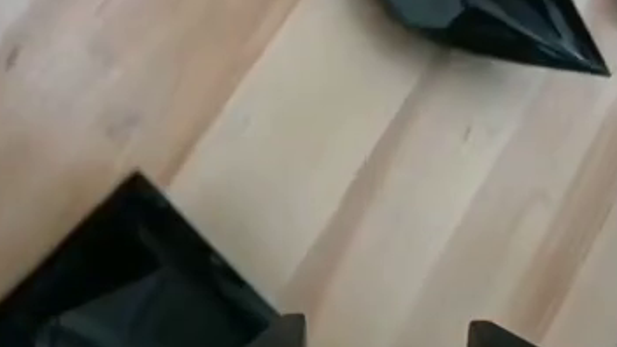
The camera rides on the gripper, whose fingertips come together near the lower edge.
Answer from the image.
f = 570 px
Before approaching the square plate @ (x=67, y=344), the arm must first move 6.8 cm to the left and 0.5 cm down.
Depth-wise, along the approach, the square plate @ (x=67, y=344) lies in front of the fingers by 0.7 cm.
